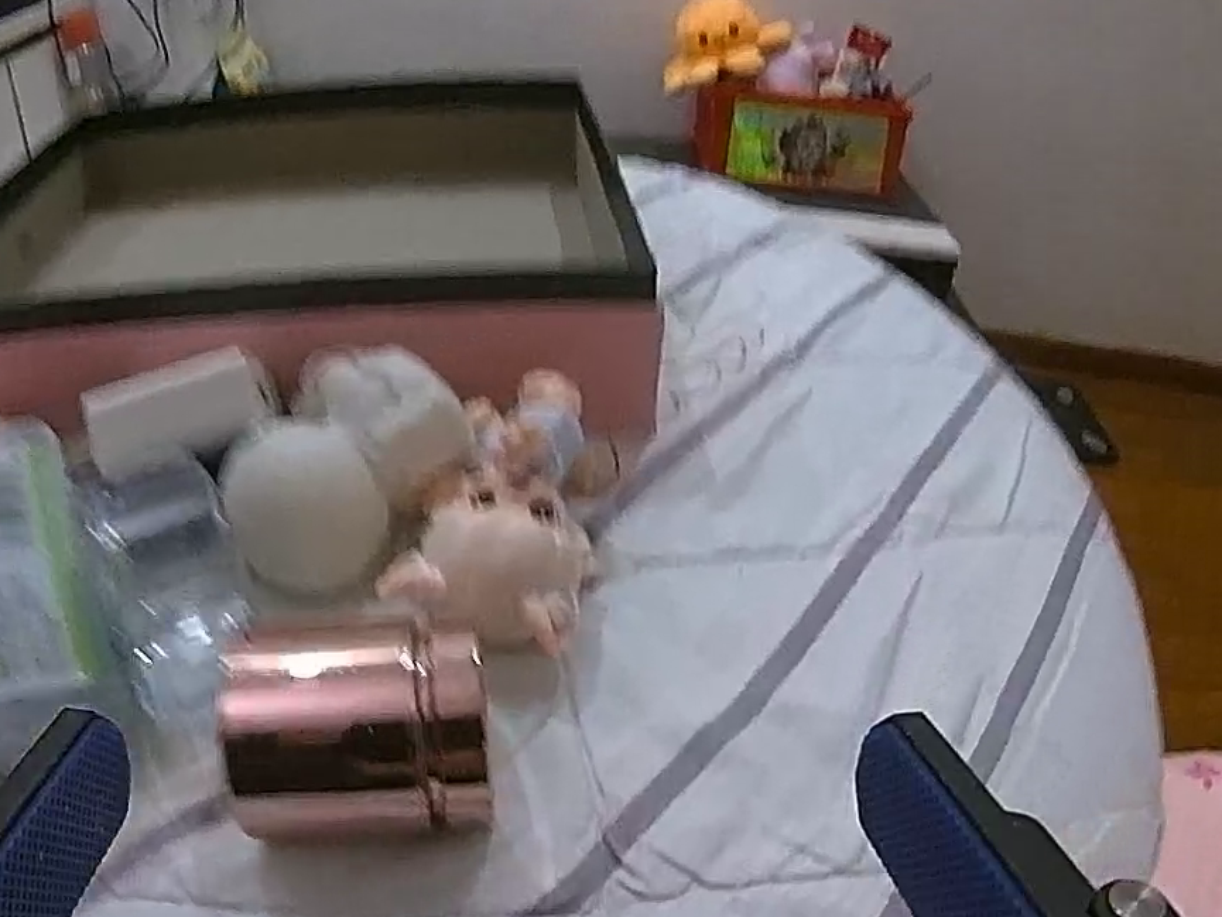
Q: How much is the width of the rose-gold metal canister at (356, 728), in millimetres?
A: 52 mm
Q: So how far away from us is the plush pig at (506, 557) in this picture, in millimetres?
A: 205 mm
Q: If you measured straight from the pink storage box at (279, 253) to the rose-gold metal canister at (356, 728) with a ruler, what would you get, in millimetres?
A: 279 mm
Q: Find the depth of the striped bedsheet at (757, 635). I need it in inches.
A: 8.4 in
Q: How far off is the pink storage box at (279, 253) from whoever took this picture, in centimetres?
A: 38.2 cm
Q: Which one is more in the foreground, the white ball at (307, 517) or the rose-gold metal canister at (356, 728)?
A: the rose-gold metal canister
